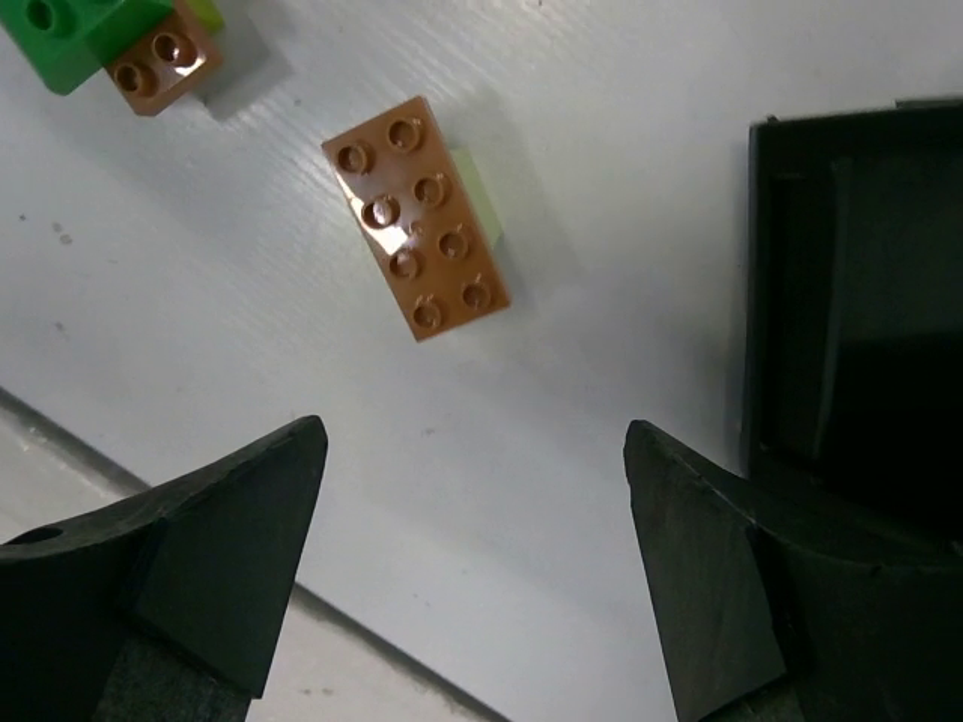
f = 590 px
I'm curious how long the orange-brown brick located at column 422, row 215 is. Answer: About 0.061 meters, I think.
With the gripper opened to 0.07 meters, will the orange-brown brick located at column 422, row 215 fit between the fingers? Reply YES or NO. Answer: YES
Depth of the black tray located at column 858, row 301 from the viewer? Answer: 0.202 meters or so.
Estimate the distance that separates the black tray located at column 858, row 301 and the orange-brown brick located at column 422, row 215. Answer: Somewhere around 0.152 meters.
